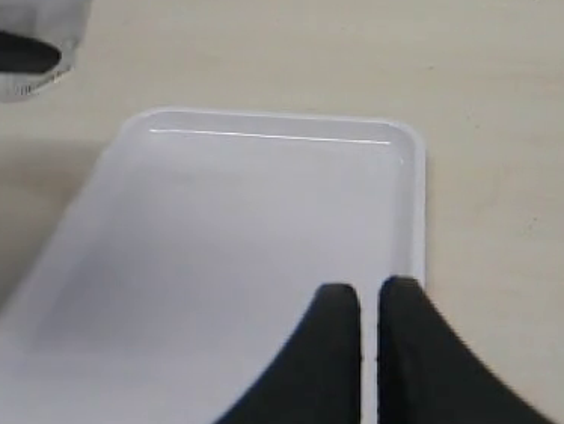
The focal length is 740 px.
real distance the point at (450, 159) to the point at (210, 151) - 0.158 m
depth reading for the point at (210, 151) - 0.492 m
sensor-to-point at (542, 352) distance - 0.357 m
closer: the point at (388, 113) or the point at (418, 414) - the point at (418, 414)
